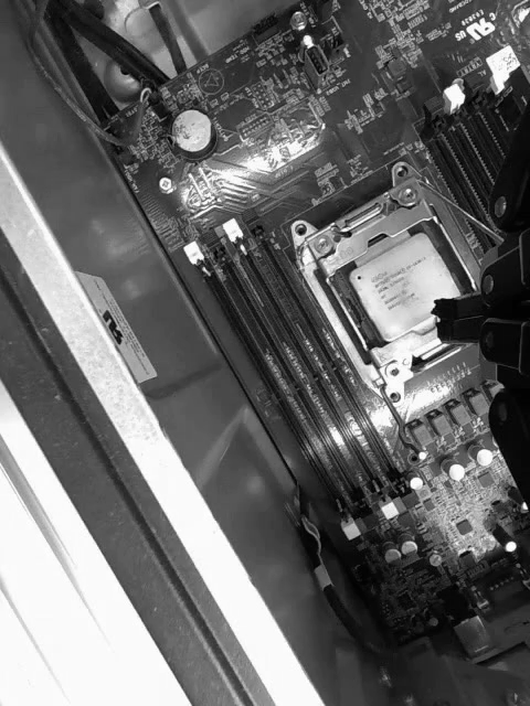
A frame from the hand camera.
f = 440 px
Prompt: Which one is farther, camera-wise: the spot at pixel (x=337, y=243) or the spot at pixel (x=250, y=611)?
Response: The spot at pixel (x=337, y=243) is further.

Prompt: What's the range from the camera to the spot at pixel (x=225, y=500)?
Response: It's roughly 12.1 cm from the lens.

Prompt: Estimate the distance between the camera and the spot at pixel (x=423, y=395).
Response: Roughly 21.5 cm from the viewpoint.

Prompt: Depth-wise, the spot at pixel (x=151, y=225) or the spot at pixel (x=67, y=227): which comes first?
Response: Should be the spot at pixel (x=67, y=227).

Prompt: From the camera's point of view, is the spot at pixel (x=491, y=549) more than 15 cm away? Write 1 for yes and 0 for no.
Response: 1

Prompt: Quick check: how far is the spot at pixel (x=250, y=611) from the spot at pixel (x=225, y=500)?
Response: Just about 5.2 cm.

